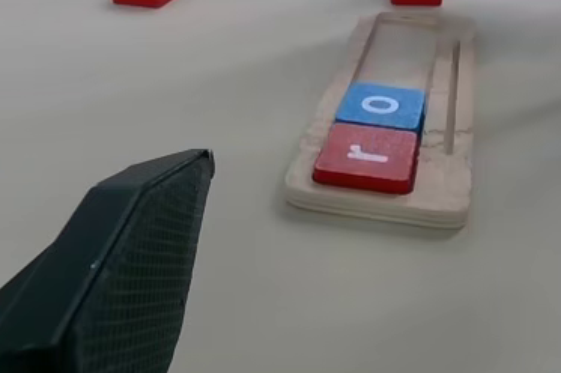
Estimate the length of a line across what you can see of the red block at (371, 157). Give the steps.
True size ≈ 3.2 cm
Edge pixels: (322, 151), (416, 164)
Apparent size = √((416 − 322)² + (164 − 151)²) = 95 px
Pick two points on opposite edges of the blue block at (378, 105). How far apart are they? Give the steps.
True size ≈ 3.1 cm
Edge pixels: (342, 101), (422, 111)
Apparent size = √((422 − 342)² + (111 − 101)²) = 81 px
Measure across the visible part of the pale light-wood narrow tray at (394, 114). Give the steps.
True size ≈ 6.0 cm
Edge pixels: (319, 104), (471, 126)
Apparent size = √((471 − 319)² + (126 − 104)²) = 154 px
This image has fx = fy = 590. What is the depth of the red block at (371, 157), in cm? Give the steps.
Distance = focal length × true size / apparent size = 590 × 3.2 / 95 = 19.9 cm
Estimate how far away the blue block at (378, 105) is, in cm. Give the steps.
Distance = focal length × true size / apparent size = 590 × 3.1 / 81 = 22.6 cm
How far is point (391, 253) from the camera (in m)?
0.17
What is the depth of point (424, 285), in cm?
16.2
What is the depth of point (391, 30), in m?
0.31
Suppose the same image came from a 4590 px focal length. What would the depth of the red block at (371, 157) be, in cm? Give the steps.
Distance = focal length × true size / apparent size = 4590 × 3.2 / 95 = 154.6 cm
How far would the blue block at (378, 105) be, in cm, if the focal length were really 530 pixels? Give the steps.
Distance = focal length × true size / apparent size = 530 × 3.1 / 81 = 20.3 cm
